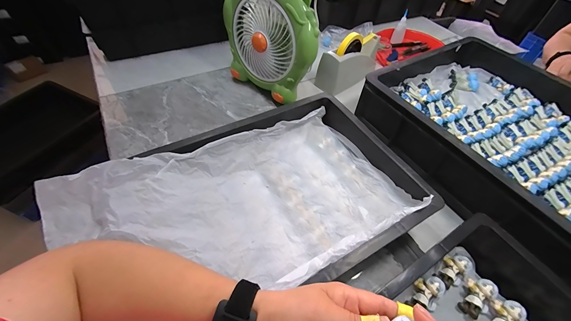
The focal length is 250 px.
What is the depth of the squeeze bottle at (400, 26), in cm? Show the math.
Endpoints: (406, 8), (395, 43)
Physical size ≈ 12.5 cm
Size in the image = √((406 − 395)² + (43 − 8)²) = 37 px
Depth = focal length × physical size / size in the image = 250 × 12.5 / 37 = 84.5 cm
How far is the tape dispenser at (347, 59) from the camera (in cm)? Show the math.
Endpoints: (315, 85), (379, 36)
Physical size ≈ 22.6 cm
Size in the image = √((379 − 315)² + (85 − 36)²) = 81 px
Depth = focal length × physical size / size in the image = 250 × 22.6 / 81 = 69.8 cm
